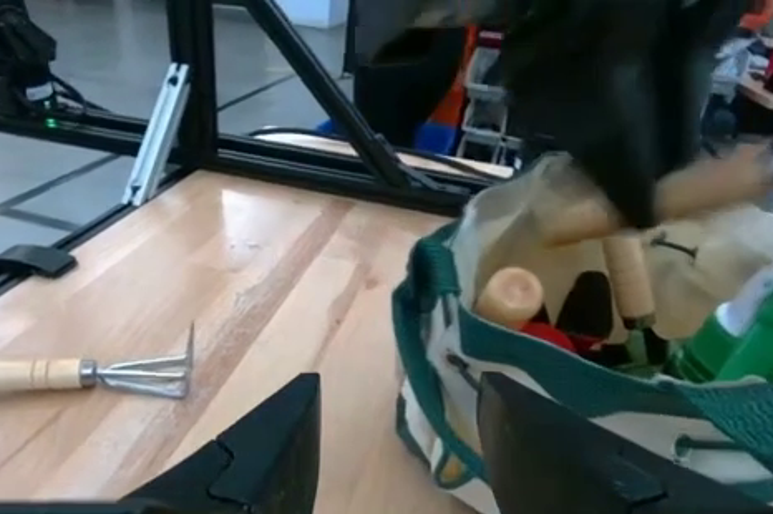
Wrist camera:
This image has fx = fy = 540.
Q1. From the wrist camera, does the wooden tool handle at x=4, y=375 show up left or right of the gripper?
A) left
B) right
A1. A)

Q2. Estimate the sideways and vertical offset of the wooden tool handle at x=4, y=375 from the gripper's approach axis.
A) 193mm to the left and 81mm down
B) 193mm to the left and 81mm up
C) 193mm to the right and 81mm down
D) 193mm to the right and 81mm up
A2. A)

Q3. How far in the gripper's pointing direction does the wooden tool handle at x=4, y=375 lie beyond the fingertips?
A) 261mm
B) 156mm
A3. B)

